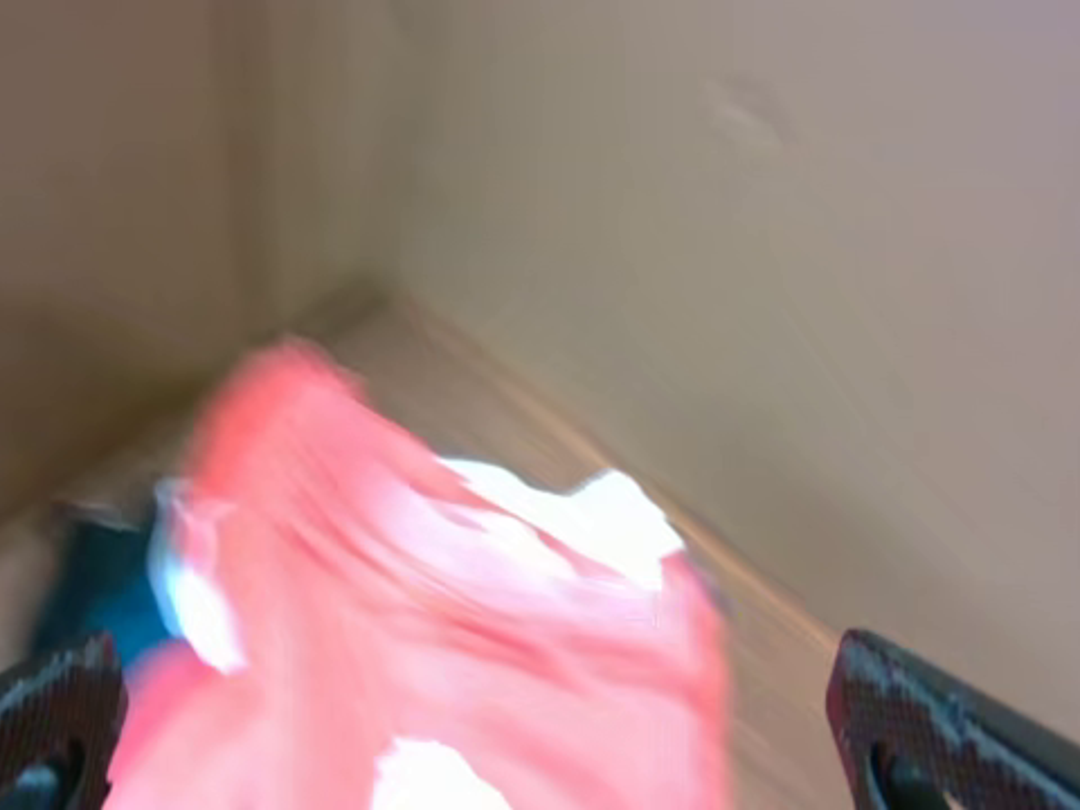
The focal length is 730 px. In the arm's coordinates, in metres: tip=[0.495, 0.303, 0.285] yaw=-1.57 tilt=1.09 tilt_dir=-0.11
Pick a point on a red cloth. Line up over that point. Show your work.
Red cloth: at (419, 640)
Where the gripper would land: below the image
Offset right in the image ~ 0.031 m
Offset up in the image ~ 0.100 m
Image right, in the arm's axes = (cos(yaw), sin(yaw)) = (cos(-1.57), sin(-1.57)) = (0.001, -1.000)
Image up, in the arm's axes = (-sin(yaw), cos(yaw)) = (1.000, 0.001)
Move = offset right * image right + offset up * image up = 0.031 * (0.001, -1.000) + 0.100 * (1.000, 0.001) = (0.100, -0.031) m
Target = tip + move = (0.495, 0.303) + (0.100, -0.031) = (0.595, 0.272) m
Distance to move = sqrt(0.100**2 + (-0.031)**2) = 0.105 m
Lined up to begin with (within 0.02 m)? 0.105 >= 0.02, so no
